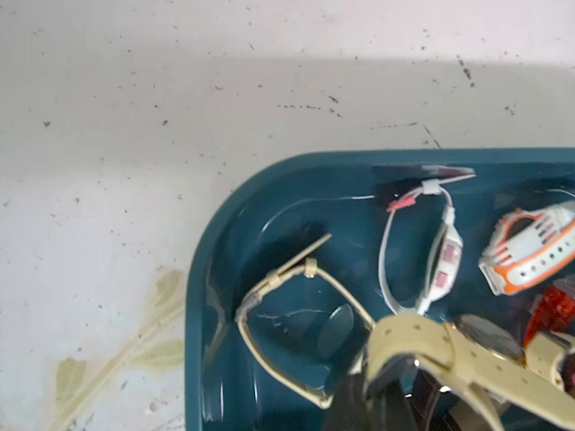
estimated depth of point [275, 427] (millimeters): 208
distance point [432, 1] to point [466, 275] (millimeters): 147
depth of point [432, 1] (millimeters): 195
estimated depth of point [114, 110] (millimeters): 200
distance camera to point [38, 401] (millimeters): 211
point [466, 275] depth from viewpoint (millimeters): 205
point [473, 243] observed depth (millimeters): 203
